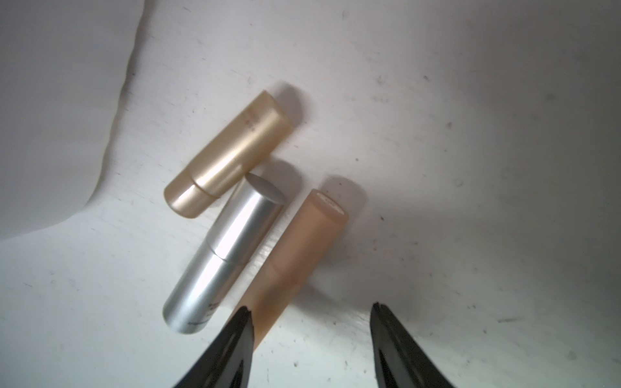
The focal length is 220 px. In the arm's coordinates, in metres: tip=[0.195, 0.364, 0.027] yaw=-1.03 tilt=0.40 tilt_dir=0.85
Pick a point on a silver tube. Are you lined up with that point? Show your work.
Silver tube: pixel (251, 210)
Spot straight below the gripper: (317, 293)
Error right in the picture ≈ -0.026 m
Error up in the picture ≈ 0.044 m
Picture right, in the arm's axes = (cos(yaw), sin(yaw)) = (cos(-1.03), sin(-1.03)) = (0.515, -0.857)
Picture up, in the arm's axes = (-sin(yaw), cos(yaw)) = (0.857, 0.515)
Move = error right · picture right + error up · picture up = -0.026 · (0.515, -0.857) + 0.044 · (0.857, 0.515) = (0.024, 0.045) m
Target = tip + move = (0.195, 0.364) + (0.024, 0.045) = (0.219, 0.409) m
Length of the move = √(0.024² + 0.045²) = 0.051 m
Lined up (within 0.02 m)? 0.051 ≥ 0.02, so no
